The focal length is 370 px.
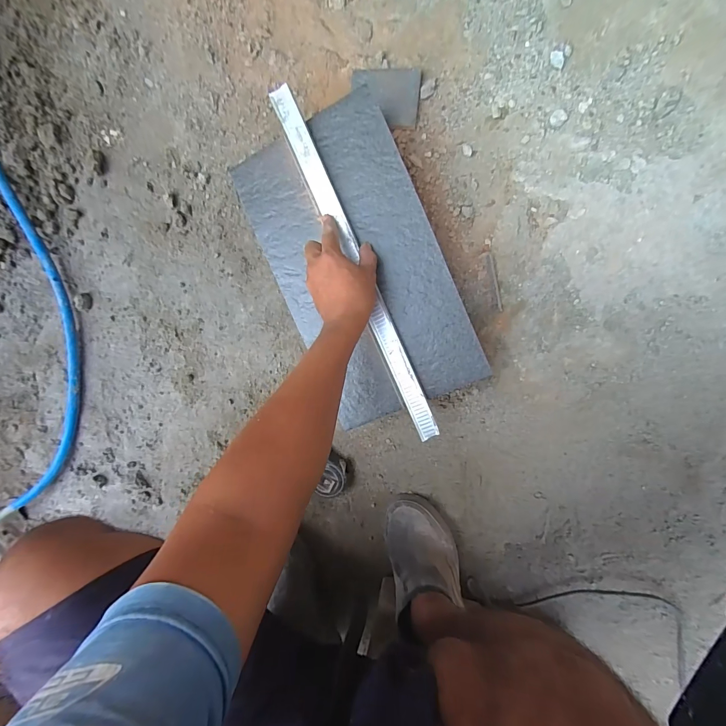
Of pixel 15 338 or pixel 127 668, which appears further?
pixel 15 338

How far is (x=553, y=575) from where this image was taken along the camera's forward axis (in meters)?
0.592

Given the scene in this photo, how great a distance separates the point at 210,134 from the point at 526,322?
59.3cm

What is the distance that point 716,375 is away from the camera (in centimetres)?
49.2

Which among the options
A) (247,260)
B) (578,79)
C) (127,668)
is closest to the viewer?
(127,668)

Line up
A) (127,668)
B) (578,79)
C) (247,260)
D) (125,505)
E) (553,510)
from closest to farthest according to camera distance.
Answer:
(127,668), (578,79), (553,510), (247,260), (125,505)

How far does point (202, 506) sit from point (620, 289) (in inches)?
21.64

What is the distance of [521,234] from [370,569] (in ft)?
1.992

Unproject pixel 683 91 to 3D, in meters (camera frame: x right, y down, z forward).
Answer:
(0.385, -0.326, 0.443)

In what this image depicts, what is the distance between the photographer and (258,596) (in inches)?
9.95

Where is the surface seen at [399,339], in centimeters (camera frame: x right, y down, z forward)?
(4.8, -3.1, 48.7)

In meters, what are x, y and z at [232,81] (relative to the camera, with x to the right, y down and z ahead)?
(-0.211, -0.453, 0.595)

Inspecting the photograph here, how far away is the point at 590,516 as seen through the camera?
56.3cm

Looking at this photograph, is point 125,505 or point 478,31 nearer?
point 478,31

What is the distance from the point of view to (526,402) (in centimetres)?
54.8

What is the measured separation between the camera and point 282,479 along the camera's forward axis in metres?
0.298

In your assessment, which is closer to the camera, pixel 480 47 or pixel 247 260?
pixel 480 47

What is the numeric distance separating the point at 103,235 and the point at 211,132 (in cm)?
28.5

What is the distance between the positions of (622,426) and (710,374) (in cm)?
12.5

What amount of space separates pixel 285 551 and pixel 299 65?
65.9cm

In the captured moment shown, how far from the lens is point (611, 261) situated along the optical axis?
0.487 m

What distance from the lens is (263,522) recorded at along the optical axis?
274mm

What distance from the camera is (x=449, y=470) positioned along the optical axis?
59.9cm
